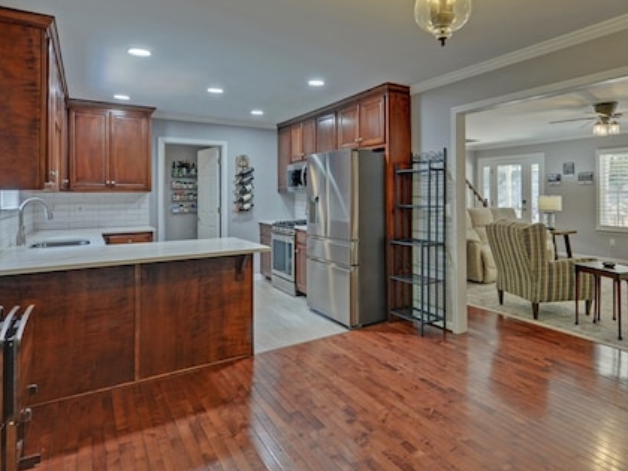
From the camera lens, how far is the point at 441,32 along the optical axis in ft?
6.15

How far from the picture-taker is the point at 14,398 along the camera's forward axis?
6.62 feet

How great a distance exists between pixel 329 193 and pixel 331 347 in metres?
1.63

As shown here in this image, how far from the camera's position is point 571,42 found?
9.50ft

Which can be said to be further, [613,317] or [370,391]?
[613,317]

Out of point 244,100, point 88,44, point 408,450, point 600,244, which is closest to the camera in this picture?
point 408,450

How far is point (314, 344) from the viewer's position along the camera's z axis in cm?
393

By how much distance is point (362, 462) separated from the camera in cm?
212

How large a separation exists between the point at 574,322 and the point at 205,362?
3.55 m

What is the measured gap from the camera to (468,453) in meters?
2.13

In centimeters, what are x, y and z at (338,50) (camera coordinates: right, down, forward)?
(21, -145, 339)

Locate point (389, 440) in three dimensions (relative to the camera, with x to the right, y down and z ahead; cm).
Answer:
(41, 110, 230)

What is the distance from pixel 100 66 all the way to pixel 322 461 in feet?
12.3

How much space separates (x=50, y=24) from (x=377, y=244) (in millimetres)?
3128

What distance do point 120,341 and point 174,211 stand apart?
14.3ft

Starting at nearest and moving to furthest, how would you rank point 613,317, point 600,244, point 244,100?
point 613,317
point 244,100
point 600,244

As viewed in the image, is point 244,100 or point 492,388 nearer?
point 492,388

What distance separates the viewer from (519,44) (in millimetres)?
3096

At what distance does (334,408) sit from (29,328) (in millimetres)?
1904

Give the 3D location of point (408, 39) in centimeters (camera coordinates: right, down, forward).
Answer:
(71, -144, 311)

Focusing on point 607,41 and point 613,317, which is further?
point 613,317

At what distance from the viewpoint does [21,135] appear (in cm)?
291

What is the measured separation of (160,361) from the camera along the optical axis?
3.32 meters
